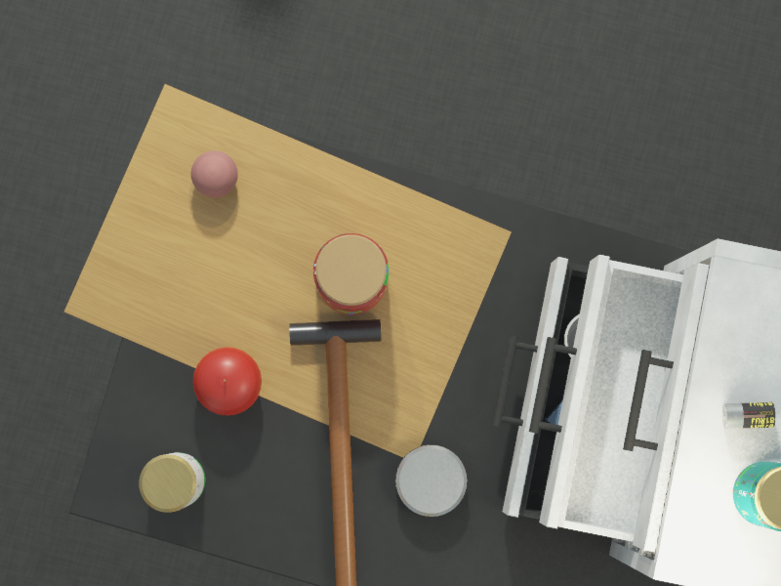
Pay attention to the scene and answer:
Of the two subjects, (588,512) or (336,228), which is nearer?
(588,512)

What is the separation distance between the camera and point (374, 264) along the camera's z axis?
81.04 inches

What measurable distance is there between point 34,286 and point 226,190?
82.4 centimetres

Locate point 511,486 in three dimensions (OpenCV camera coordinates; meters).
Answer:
(0.142, 0.228, 2.113)

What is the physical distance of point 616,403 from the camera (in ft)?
6.78

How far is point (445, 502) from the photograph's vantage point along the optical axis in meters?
2.15

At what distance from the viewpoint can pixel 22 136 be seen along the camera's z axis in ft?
9.54

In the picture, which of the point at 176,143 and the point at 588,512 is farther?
the point at 176,143

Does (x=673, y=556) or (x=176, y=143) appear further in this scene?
(x=176, y=143)

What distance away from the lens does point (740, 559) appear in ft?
6.08

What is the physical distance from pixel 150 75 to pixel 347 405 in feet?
3.14

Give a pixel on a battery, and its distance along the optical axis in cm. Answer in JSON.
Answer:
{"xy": [749, 415], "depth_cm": 183.7}

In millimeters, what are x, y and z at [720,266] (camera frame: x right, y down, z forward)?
(344, -28, 1873)

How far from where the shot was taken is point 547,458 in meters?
2.17

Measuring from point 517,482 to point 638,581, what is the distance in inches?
8.76

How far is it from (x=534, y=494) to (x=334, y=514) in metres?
0.24

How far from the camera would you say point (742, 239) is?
291.3 cm

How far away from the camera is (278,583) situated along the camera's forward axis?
112.70 inches
